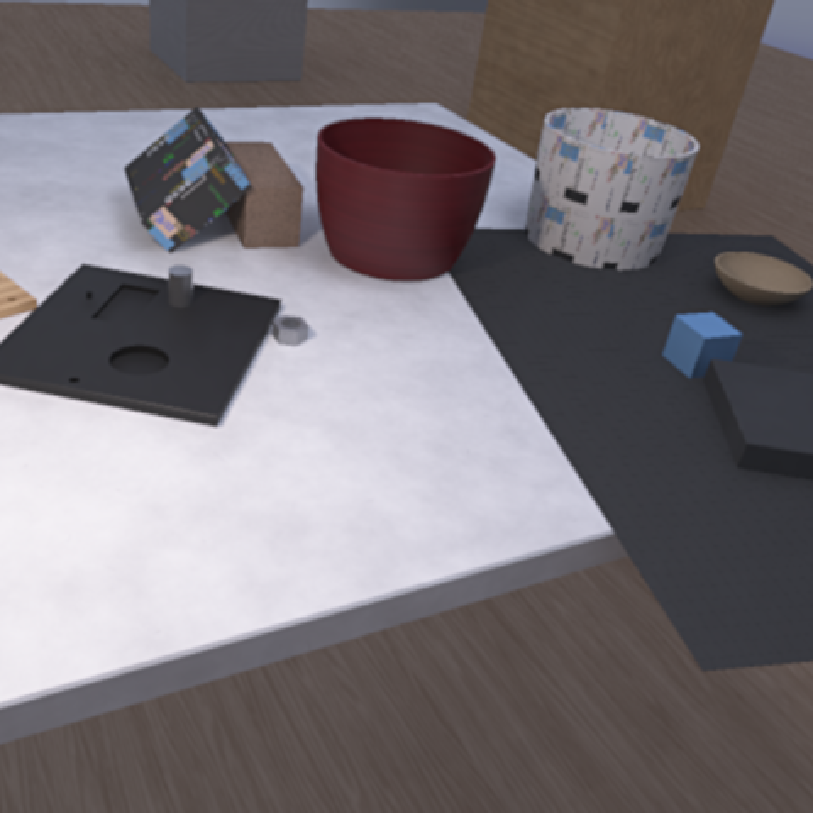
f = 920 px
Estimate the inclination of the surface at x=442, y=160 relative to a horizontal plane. roughly 85 degrees
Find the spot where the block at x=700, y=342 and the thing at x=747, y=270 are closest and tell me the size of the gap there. roughly 11.9 cm
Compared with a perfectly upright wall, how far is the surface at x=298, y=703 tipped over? roughly 90 degrees
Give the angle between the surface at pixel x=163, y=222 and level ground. roughly 90 degrees
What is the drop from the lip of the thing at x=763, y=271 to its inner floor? roughly 2.3 cm
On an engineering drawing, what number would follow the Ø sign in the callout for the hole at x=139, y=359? roughly 4.4 cm
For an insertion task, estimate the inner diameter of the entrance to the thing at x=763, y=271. roughly 8.9 cm
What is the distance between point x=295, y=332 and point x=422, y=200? roughly 17.2 cm
